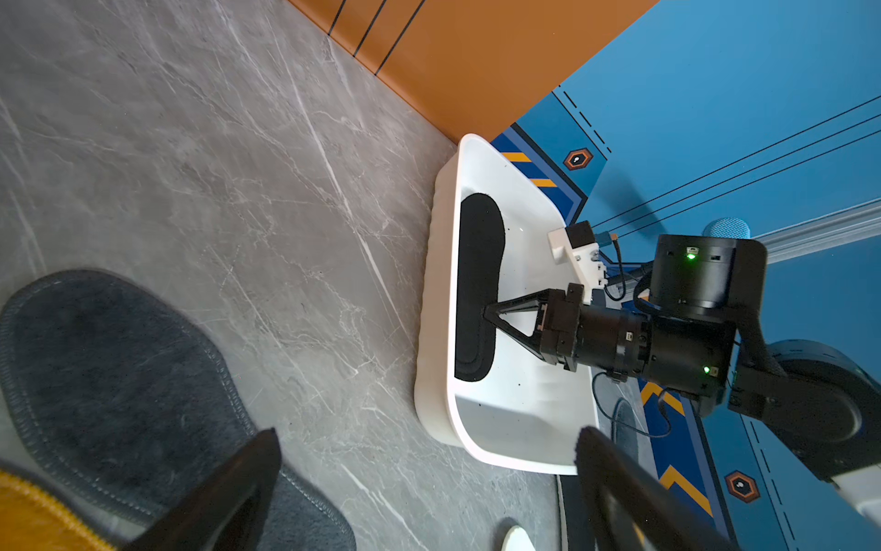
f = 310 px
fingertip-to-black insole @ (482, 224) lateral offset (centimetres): right: 7.3
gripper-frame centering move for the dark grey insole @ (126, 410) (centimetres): left: 17.4; down: 5.8
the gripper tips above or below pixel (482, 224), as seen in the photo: below
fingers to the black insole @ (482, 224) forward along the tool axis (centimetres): 36.0
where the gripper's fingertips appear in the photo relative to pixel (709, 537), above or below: above
